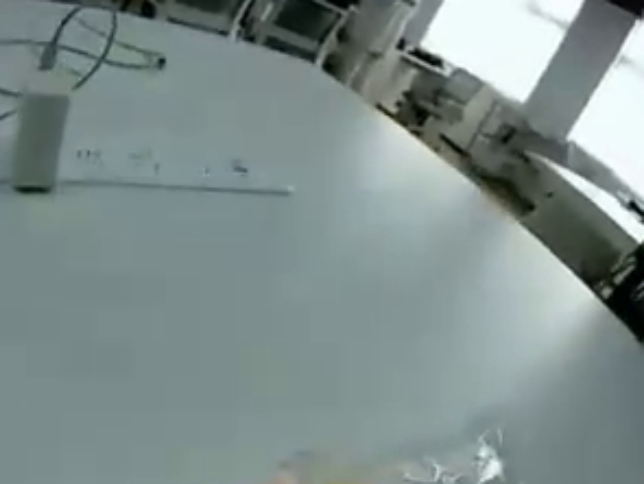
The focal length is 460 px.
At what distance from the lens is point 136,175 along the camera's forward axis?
11.88 inches

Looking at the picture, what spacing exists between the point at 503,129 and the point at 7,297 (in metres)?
5.048

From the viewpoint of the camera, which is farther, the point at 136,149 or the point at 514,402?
the point at 136,149

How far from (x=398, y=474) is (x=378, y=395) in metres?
0.048

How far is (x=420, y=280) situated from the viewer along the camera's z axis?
1.194ft

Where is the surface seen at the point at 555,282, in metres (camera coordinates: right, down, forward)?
(0.298, 0.048, 0.535)

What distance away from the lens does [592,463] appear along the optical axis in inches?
10.22

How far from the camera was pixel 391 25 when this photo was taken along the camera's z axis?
316.3 cm

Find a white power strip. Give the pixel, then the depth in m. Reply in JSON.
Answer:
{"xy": [121, 166], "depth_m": 0.301}

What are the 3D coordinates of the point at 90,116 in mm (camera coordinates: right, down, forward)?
(-192, -108, 342)

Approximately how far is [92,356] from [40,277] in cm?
5.3

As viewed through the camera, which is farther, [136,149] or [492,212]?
[492,212]

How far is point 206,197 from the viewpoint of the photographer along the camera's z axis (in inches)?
12.53

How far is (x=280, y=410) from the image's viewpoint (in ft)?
0.643

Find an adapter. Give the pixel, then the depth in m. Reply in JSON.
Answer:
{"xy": [40, 138], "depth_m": 0.222}

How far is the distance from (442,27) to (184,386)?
5831 mm

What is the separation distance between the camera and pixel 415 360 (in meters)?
0.271

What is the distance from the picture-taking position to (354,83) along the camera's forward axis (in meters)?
3.459

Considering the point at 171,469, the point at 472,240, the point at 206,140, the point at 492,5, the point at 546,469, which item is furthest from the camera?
the point at 492,5
